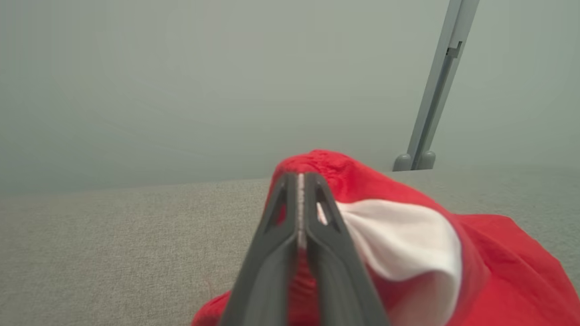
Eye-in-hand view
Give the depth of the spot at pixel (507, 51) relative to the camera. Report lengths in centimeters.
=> 68.2
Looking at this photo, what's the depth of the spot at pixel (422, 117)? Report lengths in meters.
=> 0.728
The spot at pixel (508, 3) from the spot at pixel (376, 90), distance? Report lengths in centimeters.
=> 31.6
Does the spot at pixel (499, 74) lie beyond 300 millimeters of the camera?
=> yes
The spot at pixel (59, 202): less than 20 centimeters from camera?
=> no
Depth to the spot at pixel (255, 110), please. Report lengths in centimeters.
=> 61.9
